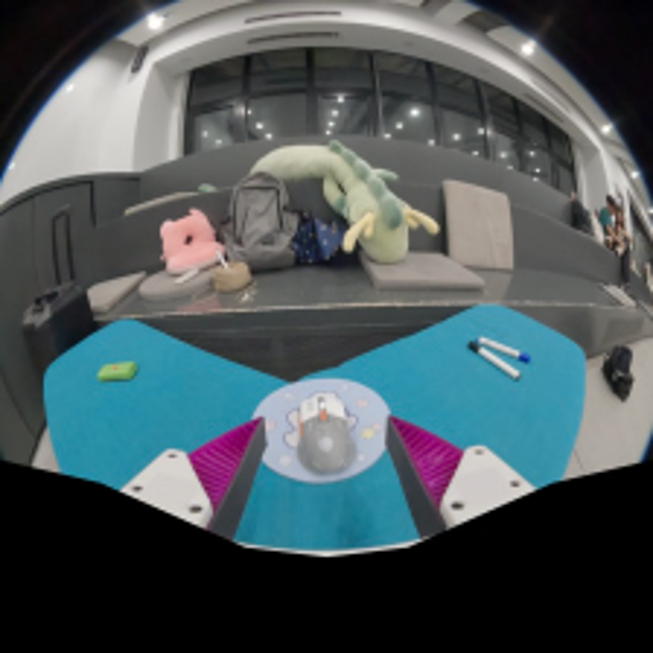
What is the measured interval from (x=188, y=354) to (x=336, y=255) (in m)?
0.852

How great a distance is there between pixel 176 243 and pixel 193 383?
89.3 cm

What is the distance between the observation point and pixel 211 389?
0.409m

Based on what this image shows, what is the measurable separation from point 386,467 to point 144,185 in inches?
89.79

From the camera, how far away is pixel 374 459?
0.921 feet

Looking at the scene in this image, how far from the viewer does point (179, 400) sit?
37.5 cm

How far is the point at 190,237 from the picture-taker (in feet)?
3.546

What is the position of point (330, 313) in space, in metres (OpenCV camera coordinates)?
(0.012, -0.035, 0.730)

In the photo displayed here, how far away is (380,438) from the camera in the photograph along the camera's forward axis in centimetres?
30.8

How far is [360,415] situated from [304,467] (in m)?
0.115

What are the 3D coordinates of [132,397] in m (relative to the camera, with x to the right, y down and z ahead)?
(-0.369, 0.137, 0.363)

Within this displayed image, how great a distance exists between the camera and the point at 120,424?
30.0cm

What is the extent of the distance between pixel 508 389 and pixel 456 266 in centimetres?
77.5

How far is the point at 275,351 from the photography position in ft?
2.534

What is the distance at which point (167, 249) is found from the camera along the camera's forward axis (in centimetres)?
99.0

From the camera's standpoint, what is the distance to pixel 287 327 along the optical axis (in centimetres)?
74.3

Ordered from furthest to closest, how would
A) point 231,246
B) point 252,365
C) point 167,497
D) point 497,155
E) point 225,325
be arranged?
point 497,155 → point 231,246 → point 252,365 → point 225,325 → point 167,497

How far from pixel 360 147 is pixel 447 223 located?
890 mm

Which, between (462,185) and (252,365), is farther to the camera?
(462,185)

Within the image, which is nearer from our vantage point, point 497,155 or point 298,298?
point 298,298

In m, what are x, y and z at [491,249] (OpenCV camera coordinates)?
(0.898, -0.417, 1.136)

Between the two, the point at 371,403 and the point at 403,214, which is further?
the point at 403,214

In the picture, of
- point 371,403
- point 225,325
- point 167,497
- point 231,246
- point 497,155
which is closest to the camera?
point 167,497
